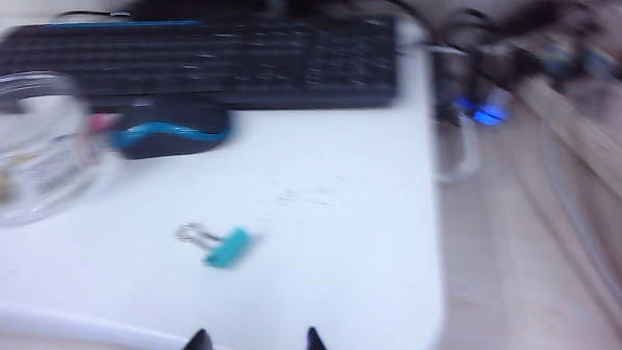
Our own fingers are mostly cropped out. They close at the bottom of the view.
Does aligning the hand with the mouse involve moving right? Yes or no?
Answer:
no
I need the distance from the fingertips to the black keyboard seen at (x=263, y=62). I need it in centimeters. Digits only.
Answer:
37.0
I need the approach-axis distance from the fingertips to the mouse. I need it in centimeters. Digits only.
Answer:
25.2
